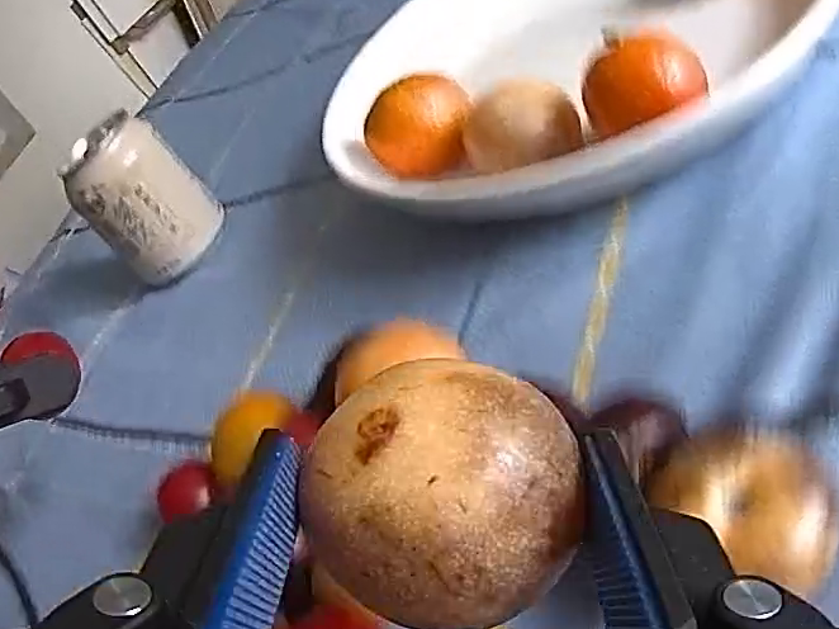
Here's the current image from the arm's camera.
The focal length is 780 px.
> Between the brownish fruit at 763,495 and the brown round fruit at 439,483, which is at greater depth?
brownish fruit
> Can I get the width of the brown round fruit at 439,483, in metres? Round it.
0.04
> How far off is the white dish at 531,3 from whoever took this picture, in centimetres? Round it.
42
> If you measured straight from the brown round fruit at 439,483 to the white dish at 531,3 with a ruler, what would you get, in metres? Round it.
0.37
